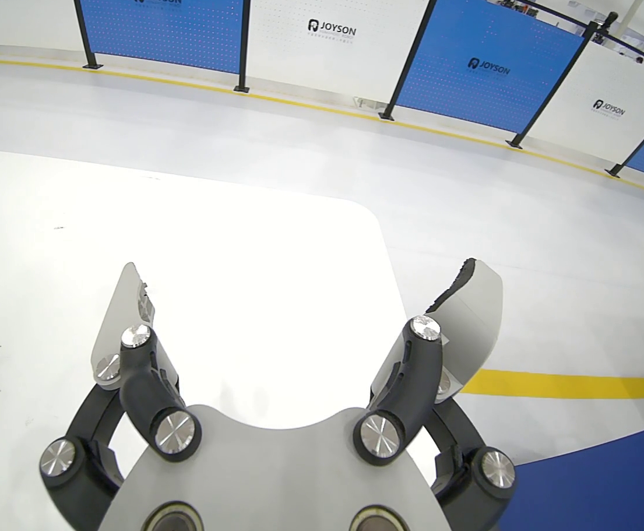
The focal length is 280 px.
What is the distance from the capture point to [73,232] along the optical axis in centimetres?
30.8

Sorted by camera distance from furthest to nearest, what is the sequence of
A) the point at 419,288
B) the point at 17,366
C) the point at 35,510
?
the point at 419,288
the point at 17,366
the point at 35,510

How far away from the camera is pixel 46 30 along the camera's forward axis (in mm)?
1723

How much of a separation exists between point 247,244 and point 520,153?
11.269 feet

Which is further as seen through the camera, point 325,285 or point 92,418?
point 325,285

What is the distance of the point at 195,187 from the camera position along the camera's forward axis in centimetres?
41.2

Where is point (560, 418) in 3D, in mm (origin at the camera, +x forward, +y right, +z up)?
(1192, 953, -613)

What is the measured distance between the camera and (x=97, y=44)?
1.851m

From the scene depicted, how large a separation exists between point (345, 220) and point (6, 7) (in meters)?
3.404

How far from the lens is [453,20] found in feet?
6.651

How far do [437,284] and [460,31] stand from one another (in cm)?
211.6

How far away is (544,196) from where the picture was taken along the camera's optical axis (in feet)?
7.675

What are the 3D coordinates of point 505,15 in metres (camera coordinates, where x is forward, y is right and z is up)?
(2.022, 1.435, 1.918)

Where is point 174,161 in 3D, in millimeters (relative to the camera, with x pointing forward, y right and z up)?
(1464, -868, 592)

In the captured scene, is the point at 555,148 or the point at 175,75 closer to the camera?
the point at 175,75

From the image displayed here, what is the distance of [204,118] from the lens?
5.946 ft

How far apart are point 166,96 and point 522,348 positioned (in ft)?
8.972

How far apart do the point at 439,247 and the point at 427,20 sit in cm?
184.6

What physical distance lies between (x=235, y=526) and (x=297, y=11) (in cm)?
265.4

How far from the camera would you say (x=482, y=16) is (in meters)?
2.022

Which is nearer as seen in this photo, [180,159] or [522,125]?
[180,159]

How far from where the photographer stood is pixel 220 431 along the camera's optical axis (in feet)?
0.197

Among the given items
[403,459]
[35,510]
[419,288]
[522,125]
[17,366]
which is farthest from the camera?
[522,125]
